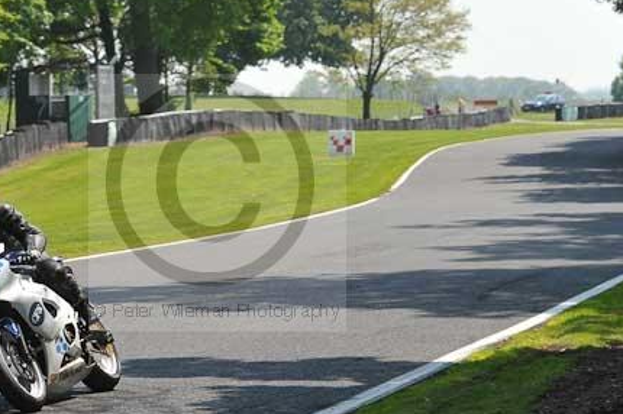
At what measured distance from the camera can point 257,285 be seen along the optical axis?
18.7 meters

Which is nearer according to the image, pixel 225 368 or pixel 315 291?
pixel 225 368

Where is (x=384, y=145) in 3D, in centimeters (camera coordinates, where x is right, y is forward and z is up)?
(294, 5831, 249)

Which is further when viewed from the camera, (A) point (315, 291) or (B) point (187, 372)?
(A) point (315, 291)

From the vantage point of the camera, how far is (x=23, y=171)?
48.7m

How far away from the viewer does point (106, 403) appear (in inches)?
414

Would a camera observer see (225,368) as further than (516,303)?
No

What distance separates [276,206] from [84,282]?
1722 centimetres

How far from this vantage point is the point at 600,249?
23371mm

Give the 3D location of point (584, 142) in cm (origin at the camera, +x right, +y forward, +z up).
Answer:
(1161, 6211, 275)

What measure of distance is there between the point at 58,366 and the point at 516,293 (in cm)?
828

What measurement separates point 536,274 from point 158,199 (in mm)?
21195

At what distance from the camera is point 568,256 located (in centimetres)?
2207

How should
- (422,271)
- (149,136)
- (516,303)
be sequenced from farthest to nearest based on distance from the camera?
1. (149,136)
2. (422,271)
3. (516,303)

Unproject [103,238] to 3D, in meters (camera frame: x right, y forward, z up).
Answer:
(-4.22, 28.94, -0.63)

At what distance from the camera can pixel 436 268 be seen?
20365mm

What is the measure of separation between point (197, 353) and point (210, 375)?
1.29 meters

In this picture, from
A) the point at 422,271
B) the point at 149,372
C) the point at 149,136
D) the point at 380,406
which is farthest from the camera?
the point at 149,136

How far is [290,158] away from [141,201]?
46.9 feet

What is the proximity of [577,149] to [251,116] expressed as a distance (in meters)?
14.6

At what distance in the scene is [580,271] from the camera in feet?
65.2

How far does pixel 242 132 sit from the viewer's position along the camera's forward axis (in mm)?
61991

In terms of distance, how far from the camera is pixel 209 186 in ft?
143
